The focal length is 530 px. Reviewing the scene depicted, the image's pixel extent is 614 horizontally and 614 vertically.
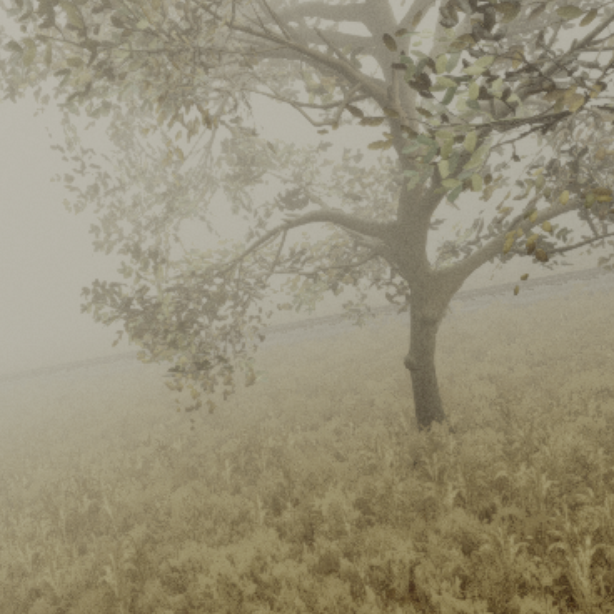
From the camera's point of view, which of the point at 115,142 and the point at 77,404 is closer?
the point at 115,142

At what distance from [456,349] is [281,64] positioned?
8385mm

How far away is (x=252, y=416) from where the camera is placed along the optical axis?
38.7ft

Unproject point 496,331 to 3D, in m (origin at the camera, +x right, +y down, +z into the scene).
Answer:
(5.12, 0.76, 16.07)

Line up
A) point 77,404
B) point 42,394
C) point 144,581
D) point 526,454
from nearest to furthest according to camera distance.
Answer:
1. point 144,581
2. point 526,454
3. point 77,404
4. point 42,394

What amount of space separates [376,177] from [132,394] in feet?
32.4

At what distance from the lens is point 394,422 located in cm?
1058

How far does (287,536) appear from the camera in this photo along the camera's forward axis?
647 centimetres

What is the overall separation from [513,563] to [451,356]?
1067cm

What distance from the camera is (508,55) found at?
4734mm

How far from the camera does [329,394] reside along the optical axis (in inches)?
503

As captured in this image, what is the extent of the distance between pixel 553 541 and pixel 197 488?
4955 millimetres

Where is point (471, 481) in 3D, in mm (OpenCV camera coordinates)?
(1879, 2090, 6607)

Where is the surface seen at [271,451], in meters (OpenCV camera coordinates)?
(-0.68, 2.59, 9.36)

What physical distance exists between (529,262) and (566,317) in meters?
22.2

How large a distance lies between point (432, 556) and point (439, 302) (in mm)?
4161

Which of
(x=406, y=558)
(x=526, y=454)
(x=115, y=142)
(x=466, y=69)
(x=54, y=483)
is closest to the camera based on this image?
(x=466, y=69)

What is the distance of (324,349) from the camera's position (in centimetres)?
2000

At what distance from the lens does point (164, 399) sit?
49.2ft

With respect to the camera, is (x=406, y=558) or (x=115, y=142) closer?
(x=406, y=558)

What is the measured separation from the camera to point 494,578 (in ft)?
16.4

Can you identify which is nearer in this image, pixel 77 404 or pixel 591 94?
pixel 591 94

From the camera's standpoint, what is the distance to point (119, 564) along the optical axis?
18.2 feet
